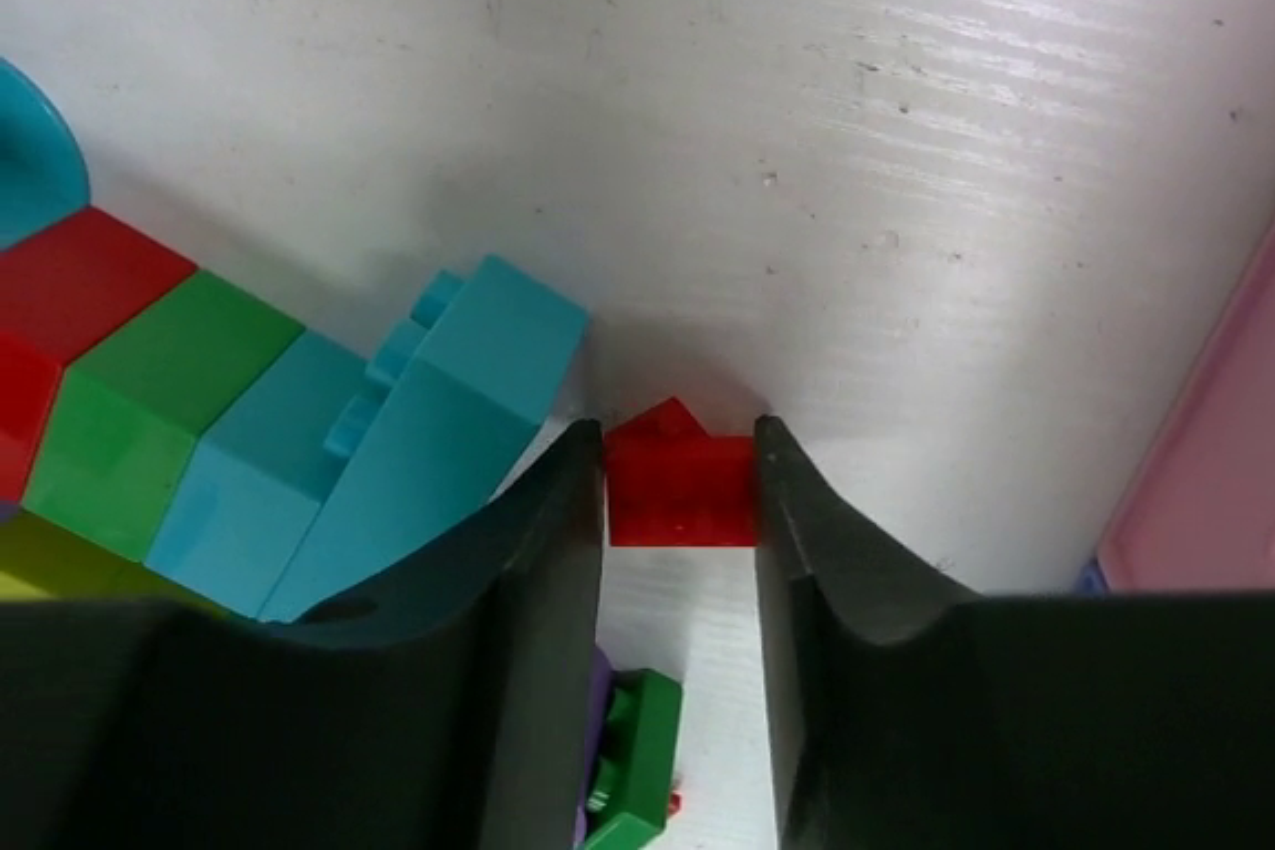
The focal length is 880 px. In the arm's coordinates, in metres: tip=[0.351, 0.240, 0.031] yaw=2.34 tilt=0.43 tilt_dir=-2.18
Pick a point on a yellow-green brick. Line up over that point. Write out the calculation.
Yellow-green brick: pixel (136, 406)
Going straight down, the gripper lands at: (682, 438)
Gap right in the image ~ -0.071 m
Gap up in the image ~ 0.023 m
Image right, in the arm's axes = (cos(yaw), sin(yaw)) = (cos(2.34), sin(2.34)) = (-0.696, 0.718)
Image up, in the arm's axes = (-sin(yaw), cos(yaw)) = (-0.718, -0.696)
Move = gap right * image right + gap up * image up = -0.071 * (-0.696, 0.718) + 0.023 * (-0.718, -0.696) = (0.033, -0.067) m
Goal = tip + move = (0.351, 0.240) + (0.033, -0.067) = (0.384, 0.173) m
Length of the move = sqrt(0.033**2 + (-0.067)**2) = 0.075 m
Lined up to begin with (within 0.02 m)? 0.075 >= 0.02, so no
